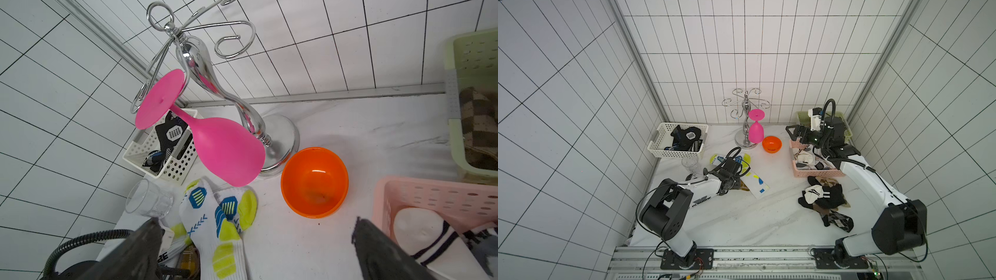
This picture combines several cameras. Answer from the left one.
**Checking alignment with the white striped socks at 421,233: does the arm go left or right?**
Right

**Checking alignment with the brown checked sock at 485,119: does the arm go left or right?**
Right

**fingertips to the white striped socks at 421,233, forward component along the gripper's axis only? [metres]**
Approximately 0.11 m

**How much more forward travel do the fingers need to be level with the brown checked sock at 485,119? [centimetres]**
Approximately 18 cm

